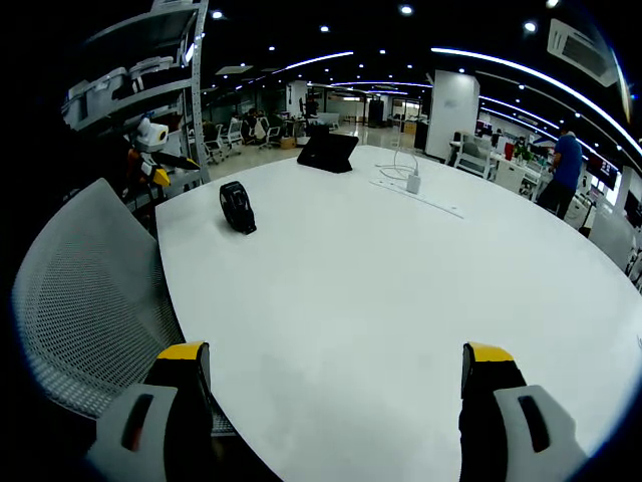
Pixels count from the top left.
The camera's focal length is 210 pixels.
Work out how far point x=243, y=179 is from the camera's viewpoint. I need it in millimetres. 660 millimetres
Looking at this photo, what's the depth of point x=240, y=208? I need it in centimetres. 36.9 centimetres
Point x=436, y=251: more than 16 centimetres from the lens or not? yep
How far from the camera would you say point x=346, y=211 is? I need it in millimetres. 463 millimetres
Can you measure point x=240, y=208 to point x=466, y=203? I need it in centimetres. 61.3 centimetres
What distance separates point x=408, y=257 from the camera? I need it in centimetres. 33.6 centimetres
